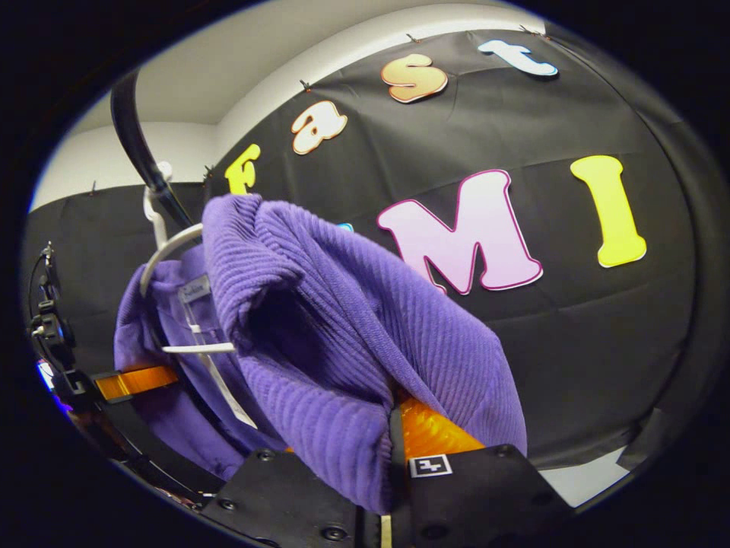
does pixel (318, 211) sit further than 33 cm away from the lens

Yes.

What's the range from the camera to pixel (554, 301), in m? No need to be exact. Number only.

0.40

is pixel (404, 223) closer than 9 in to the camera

No.

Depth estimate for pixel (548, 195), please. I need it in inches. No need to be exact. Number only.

15

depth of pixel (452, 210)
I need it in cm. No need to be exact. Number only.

50

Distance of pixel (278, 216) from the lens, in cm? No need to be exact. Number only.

10

